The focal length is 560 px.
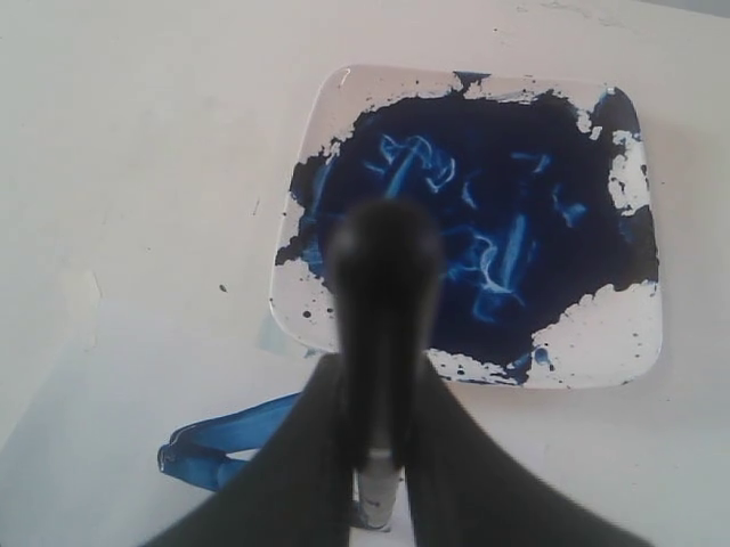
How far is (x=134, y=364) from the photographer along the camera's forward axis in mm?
354

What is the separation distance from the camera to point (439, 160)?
1.369 ft

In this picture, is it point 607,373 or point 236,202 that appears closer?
point 607,373

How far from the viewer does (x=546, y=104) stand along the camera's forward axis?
43.4 cm

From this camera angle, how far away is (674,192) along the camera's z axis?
1.327 feet

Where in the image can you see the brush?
[382, 307]

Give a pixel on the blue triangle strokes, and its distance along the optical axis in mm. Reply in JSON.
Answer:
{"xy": [224, 439], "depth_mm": 329}

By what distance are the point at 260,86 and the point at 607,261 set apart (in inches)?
11.79

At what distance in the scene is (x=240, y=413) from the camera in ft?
1.10

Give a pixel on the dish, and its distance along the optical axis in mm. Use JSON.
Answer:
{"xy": [611, 343], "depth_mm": 335}

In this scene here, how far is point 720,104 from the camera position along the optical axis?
44.4 cm

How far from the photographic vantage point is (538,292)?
36.3 centimetres

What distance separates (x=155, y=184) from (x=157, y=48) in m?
0.15

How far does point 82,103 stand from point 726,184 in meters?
0.50

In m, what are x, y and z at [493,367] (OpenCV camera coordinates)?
(0.077, 0.071, 0.335)

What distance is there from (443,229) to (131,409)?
0.749ft

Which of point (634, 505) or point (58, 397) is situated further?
point (58, 397)

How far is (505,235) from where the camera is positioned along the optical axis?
385 millimetres

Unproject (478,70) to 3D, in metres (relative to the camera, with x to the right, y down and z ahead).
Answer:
(0.096, -0.149, 0.471)

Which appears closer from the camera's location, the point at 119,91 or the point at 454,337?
the point at 454,337
